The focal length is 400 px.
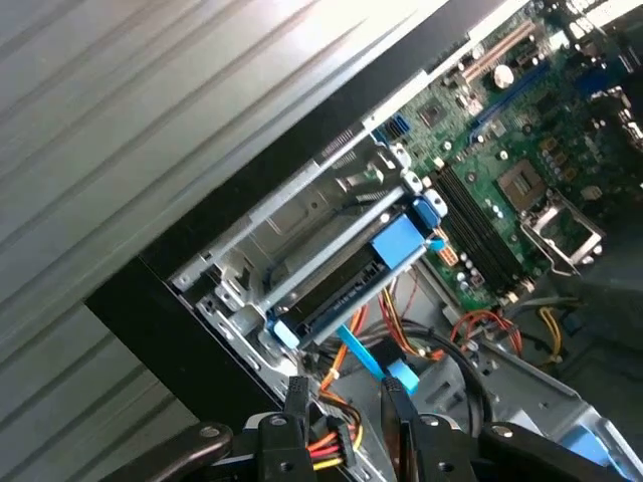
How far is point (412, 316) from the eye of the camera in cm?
40.1

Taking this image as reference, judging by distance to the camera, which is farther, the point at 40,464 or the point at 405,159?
the point at 40,464

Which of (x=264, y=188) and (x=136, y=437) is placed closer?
(x=264, y=188)

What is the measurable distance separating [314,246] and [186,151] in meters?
0.157

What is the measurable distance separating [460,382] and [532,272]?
14.0 centimetres

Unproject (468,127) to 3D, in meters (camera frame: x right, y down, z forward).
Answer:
(0.141, -0.114, 0.379)

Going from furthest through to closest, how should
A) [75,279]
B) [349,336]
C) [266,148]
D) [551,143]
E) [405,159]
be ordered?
[551,143] → [75,279] → [349,336] → [405,159] → [266,148]

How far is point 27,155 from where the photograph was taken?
13.36 inches

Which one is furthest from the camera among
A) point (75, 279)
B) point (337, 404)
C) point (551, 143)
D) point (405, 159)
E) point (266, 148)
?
point (551, 143)

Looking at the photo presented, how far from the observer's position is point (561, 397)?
27.5 cm

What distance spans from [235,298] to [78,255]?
0.220 m

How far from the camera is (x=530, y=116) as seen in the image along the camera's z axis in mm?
389

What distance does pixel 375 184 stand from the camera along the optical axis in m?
0.280

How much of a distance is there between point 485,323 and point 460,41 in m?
0.276

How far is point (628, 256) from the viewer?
13.90 inches

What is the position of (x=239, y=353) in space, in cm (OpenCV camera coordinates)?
(-4.3, 5.7, 20.9)

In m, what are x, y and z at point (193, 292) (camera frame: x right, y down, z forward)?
(-0.065, 0.024, 0.203)

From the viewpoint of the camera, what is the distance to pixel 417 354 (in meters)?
0.344

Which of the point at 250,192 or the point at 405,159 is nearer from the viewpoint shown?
the point at 250,192

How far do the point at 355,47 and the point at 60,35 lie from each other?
257 millimetres

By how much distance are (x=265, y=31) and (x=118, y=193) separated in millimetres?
199

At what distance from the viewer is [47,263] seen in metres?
0.350

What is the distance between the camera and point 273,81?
0.367 m
